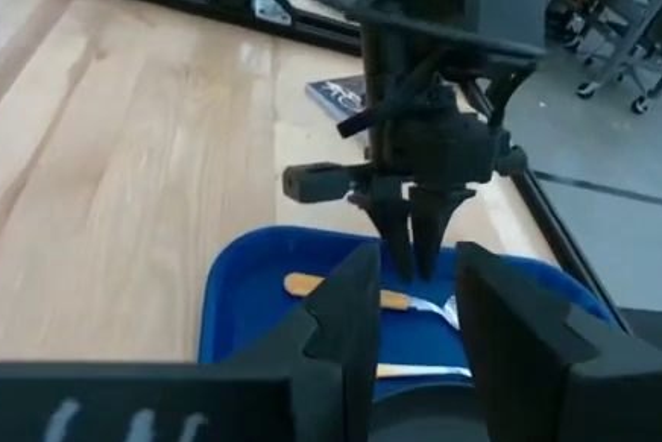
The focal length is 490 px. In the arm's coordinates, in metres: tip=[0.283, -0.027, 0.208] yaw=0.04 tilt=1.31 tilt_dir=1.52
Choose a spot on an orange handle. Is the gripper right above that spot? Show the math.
Orange handle: pixel (299, 280)
Going straight down, the gripper lands: below the image
Gap right in the image ≈ 0.007 m
Gap up in the image ≈ 0.176 m
Image right, in the arm's axes = (cos(yaw), sin(yaw)) = (cos(0.04), sin(0.04)) = (0.999, 0.040)
Image up, in the arm's axes = (-sin(yaw), cos(yaw)) = (-0.040, 0.999)
Move = gap right × image right + gap up × image up = 0.007 × (0.999, 0.040) + 0.176 × (-0.040, 0.999) = (0.000, 0.176) m
Goal = tip + move = (0.283, -0.027) + (0.000, 0.176) = (0.283, 0.149) m
Length of the move = √(0.000² + 0.176²) = 0.176 m
Lined up (within 0.02 m)? 0.176 ≥ 0.02, so no
